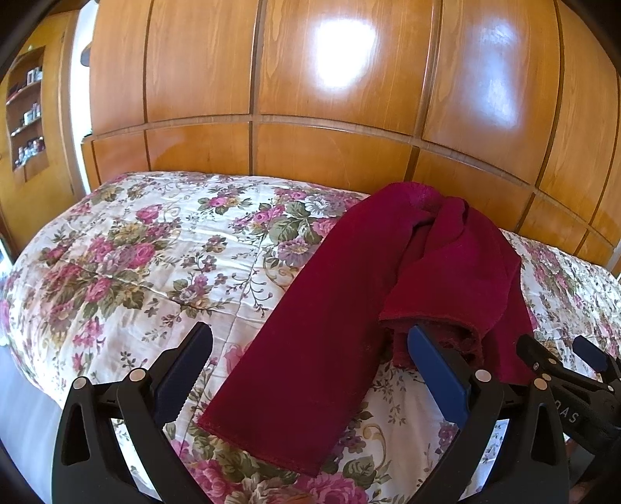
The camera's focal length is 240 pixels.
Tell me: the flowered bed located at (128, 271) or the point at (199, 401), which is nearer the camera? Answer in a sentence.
Between the flowered bed located at (128, 271) and the point at (199, 401), the one that comes first in depth is the point at (199, 401).
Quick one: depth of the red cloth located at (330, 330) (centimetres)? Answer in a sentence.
Looking through the camera, the red cloth located at (330, 330) is about 22 centimetres away.
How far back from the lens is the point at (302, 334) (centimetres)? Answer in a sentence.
The camera sees the point at (302, 334) at a depth of 21 centimetres.
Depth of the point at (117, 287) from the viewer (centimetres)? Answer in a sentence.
The distance between the lens and the point at (117, 287) is 23 centimetres.
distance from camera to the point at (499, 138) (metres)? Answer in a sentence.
Looking through the camera, the point at (499, 138) is about 0.38 metres away.
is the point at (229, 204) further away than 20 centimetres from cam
yes
